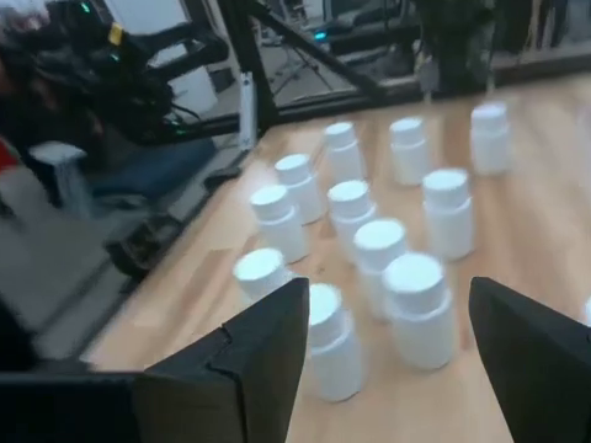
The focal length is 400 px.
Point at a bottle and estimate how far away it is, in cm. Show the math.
Location: (281, 227)
Edges: (266, 188), (294, 261)
Span in the image = √((294 − 266)² + (261 − 188)²) = 78 px
True span ≈ 7.6 cm
Distance from the camera = focal length × true span / span in the image = 400 × 7.6 / 78 = 39.0 cm
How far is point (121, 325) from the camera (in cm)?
37.2
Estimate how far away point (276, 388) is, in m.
0.076
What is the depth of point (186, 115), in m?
0.857
